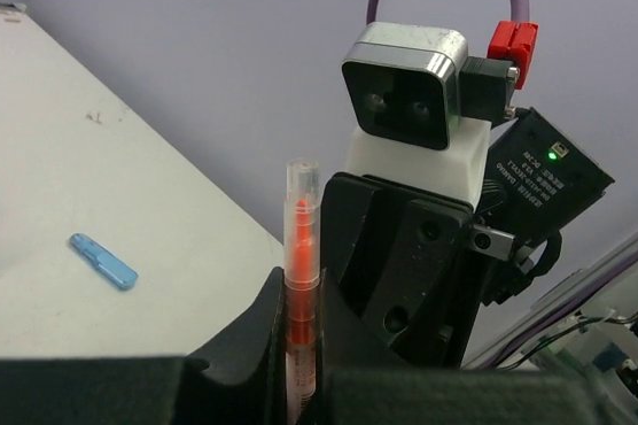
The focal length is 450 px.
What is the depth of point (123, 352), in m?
0.445
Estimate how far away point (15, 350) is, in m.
0.381
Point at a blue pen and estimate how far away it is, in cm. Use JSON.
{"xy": [106, 263], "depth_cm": 49.4}
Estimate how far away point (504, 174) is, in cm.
22.4
